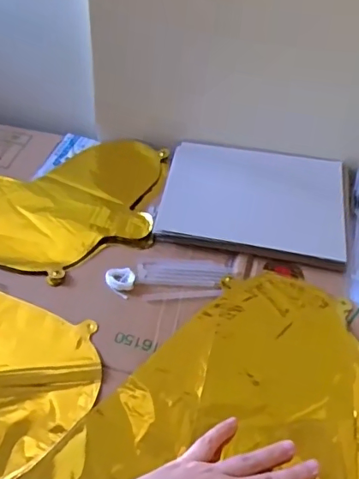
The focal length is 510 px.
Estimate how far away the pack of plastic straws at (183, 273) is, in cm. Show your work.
Opposite edges: (135, 272), (231, 274)
True size: about 9.8 cm
Apparent size = sqrt((231 - 135)^2 + (274 - 272)^2) = 96 px
Depth = focal length * true size / apparent size = 510 * 9.8 / 96 = 52.1 cm
